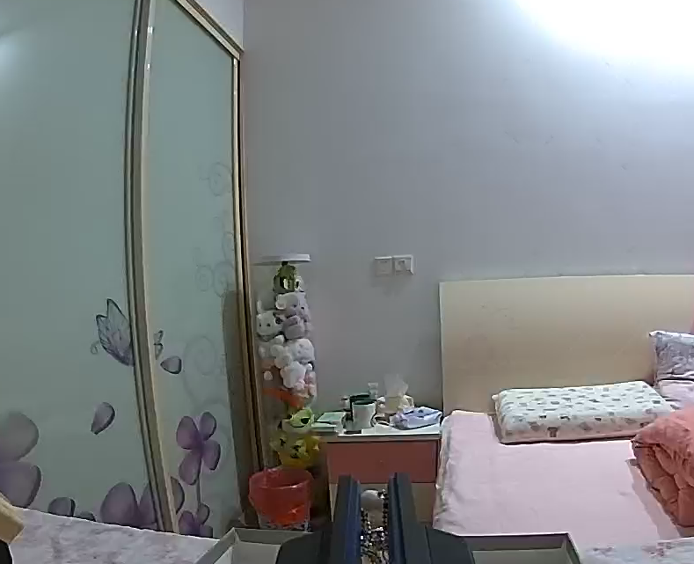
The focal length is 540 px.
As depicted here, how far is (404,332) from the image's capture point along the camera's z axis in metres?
2.354

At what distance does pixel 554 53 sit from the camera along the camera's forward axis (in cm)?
227.0

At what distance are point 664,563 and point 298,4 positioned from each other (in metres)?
2.790

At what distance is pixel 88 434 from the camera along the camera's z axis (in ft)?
4.454

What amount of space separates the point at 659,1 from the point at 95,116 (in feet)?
8.480

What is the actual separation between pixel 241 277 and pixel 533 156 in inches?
55.97

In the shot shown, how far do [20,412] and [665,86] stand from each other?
280.4 cm

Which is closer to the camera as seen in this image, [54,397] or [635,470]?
[54,397]

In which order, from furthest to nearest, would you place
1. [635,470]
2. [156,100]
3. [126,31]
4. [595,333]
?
1. [595,333]
2. [156,100]
3. [126,31]
4. [635,470]

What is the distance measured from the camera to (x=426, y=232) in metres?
2.357

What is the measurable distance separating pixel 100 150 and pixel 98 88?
202 mm

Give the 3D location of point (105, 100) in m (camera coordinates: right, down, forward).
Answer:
(-0.758, -0.591, 1.537)

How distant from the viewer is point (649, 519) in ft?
3.463

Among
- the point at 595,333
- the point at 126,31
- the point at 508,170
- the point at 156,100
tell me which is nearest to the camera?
the point at 126,31

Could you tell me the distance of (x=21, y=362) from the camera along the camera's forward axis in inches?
44.66

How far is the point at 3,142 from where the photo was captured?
1094mm

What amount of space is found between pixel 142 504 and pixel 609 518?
1378mm

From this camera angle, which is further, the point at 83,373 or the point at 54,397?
the point at 83,373

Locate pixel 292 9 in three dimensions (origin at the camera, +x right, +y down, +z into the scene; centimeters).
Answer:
(-29.0, -141.3, 254.4)

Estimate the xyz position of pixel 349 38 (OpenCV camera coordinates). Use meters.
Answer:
(0.001, -1.197, 2.474)

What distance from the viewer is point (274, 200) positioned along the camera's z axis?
2504mm

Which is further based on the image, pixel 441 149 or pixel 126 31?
pixel 441 149

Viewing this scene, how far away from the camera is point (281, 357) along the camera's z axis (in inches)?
88.30
